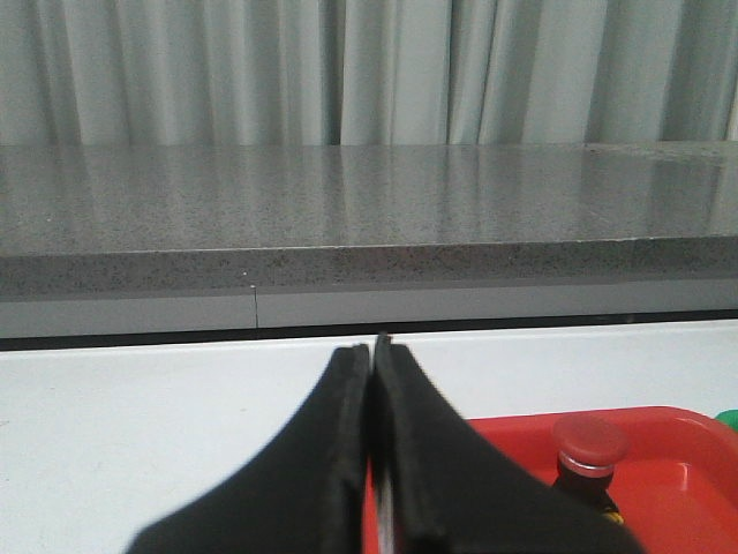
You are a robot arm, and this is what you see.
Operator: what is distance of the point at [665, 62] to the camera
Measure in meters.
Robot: 0.996
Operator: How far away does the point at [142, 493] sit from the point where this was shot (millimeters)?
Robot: 377
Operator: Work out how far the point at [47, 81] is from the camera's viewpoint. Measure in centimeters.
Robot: 101.9
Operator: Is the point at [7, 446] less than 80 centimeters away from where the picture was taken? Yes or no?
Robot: yes
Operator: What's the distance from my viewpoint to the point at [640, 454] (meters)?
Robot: 0.400
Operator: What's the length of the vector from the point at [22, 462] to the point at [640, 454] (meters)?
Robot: 0.436
